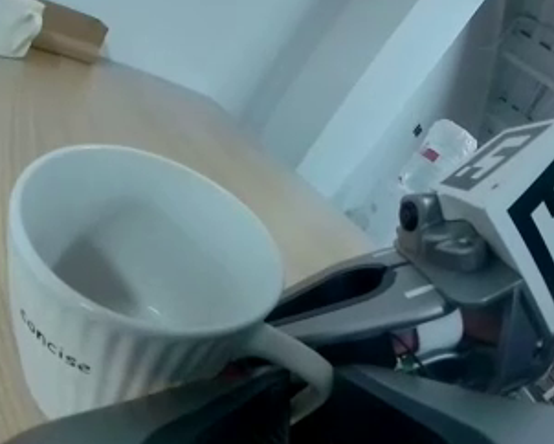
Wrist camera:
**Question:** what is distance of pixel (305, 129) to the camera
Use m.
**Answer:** Maybe 1.014 m.

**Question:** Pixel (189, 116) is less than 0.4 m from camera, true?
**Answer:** No.

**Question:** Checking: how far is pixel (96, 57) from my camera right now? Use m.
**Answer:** About 0.495 m from the camera.

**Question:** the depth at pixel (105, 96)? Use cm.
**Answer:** The camera is 40.7 cm from pixel (105, 96).

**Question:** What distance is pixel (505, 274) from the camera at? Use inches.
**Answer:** Close to 3.2 in.

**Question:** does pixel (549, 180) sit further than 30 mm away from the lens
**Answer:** Yes.

